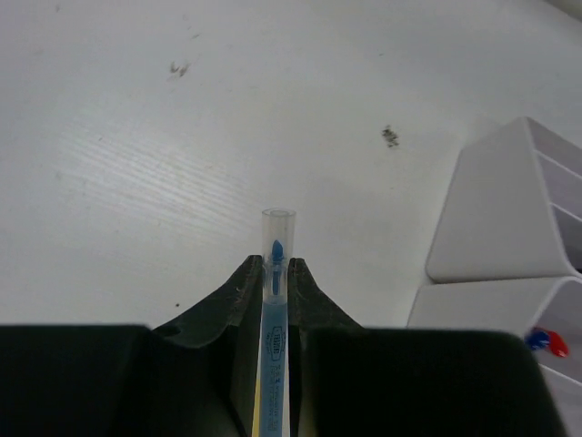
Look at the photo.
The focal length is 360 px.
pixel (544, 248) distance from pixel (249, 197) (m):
0.205
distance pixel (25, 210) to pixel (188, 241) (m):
0.116
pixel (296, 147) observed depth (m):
0.310
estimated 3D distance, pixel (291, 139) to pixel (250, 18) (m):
0.120
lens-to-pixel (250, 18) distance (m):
0.322
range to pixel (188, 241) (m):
0.274
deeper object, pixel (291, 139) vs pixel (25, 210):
pixel (291, 139)
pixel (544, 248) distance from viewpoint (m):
0.207
